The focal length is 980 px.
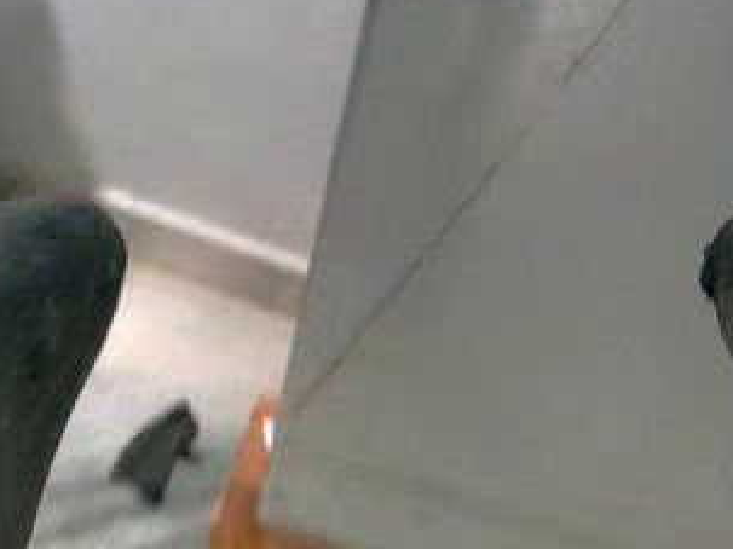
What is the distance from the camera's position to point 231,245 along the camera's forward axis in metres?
1.185

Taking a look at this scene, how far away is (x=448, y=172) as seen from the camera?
1.732ft

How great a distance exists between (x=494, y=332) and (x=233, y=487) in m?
0.340

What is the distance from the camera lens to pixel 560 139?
502 mm

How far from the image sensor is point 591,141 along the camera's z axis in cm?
50.0

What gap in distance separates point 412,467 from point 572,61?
0.310 meters

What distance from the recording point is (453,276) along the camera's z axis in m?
0.568

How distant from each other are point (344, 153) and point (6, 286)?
465 millimetres

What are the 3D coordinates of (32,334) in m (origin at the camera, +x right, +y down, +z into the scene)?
(-0.027, 0.005, 0.080)

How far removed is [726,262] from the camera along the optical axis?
10.1 cm

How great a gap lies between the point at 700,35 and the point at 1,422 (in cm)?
44.2

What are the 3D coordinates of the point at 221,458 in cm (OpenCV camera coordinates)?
(-15.3, 19.2, 103.7)

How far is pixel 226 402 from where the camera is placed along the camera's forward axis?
1.096 m

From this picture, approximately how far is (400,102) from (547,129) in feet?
0.254

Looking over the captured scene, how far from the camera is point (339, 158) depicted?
0.541 m

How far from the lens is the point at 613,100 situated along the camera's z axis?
484mm

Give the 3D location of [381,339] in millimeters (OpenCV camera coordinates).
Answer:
(8, 39, 607)

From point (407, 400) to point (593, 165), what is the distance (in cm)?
20.5
